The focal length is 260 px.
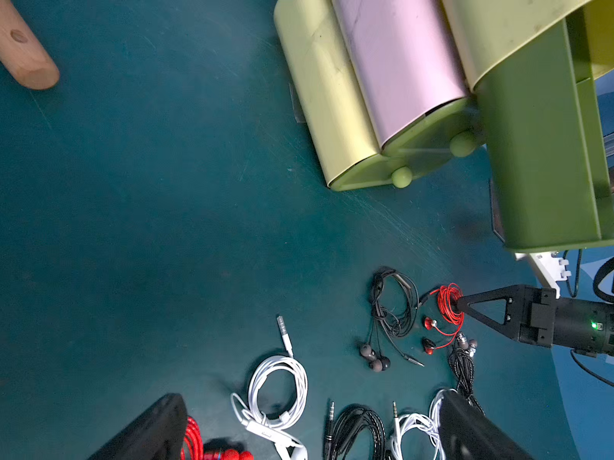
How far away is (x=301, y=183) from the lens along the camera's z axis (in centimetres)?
27.1

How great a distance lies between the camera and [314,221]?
0.875ft

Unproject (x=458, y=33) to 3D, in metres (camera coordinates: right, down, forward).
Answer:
(0.100, -0.120, 0.173)

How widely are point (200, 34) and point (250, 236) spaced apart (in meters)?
0.186

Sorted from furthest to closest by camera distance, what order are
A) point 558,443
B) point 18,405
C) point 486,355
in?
point 558,443 > point 486,355 > point 18,405

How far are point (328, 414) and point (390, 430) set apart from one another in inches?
3.29

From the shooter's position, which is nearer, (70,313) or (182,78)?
(70,313)

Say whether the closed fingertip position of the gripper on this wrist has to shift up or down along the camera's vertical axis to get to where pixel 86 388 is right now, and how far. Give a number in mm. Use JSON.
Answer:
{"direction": "down", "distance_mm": 28}

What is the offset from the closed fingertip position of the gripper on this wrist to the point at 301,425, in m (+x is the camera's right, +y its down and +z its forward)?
(-0.007, 0.095, 0.111)

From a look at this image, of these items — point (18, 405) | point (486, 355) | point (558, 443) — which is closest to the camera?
point (18, 405)

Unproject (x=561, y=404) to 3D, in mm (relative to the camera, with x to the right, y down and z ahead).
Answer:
(547, 349, 516)

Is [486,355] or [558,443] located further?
[558,443]

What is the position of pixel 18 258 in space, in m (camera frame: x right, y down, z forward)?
(-0.158, 0.015, 0.145)

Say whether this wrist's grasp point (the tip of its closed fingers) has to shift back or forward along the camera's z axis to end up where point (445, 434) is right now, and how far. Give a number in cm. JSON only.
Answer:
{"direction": "back", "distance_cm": 1.7}

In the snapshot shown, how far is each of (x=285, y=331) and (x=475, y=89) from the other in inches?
8.59

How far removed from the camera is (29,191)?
0.509ft

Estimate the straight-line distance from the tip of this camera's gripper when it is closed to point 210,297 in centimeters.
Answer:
12.5

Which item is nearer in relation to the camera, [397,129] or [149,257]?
[149,257]

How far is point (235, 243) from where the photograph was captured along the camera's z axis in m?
0.214

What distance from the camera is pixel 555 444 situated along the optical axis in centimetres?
44.9

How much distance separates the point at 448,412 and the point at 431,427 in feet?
0.872

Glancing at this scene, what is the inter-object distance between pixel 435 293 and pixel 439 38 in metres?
0.285

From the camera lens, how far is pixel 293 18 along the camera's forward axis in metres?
0.267

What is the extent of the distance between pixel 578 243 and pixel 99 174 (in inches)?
11.70

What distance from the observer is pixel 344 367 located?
9.46 inches

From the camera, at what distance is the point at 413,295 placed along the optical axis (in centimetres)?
32.5

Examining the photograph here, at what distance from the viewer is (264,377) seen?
7.50 inches
